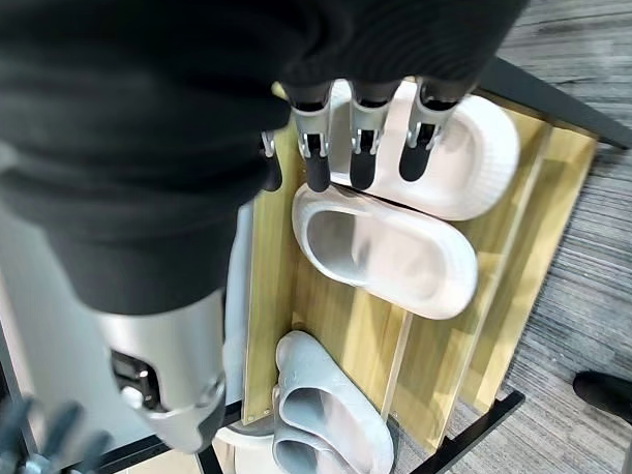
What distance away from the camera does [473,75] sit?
0.260 feet

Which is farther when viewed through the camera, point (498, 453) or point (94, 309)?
point (498, 453)

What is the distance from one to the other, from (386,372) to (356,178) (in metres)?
0.269

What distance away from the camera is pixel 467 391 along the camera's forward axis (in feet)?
2.180

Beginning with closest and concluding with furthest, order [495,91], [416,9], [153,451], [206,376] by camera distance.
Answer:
[416,9], [206,376], [495,91], [153,451]

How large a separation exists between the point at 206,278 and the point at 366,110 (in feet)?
0.323

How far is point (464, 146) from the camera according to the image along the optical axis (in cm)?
24.9

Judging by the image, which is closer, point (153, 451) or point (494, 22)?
point (494, 22)

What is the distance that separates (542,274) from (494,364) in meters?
0.192

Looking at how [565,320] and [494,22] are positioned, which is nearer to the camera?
[494,22]

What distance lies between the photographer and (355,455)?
37.0 cm

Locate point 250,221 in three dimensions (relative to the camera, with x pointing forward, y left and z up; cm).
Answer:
(40.2, 8.1, 1.9)

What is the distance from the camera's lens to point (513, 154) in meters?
0.236

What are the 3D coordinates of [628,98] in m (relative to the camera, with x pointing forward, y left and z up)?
(0.506, -0.461, 0.204)

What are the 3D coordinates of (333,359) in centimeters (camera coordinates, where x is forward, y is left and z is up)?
(43.8, -2.4, -16.7)

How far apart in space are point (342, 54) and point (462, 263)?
9.65 inches

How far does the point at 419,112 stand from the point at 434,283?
0.183m

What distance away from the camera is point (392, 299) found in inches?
12.39

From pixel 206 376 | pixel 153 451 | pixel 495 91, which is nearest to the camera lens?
pixel 206 376

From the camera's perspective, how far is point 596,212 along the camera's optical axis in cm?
56.1

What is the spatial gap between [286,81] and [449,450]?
61.9 cm

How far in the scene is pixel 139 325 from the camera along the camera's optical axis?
0.206ft

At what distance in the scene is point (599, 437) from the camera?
56.0 centimetres
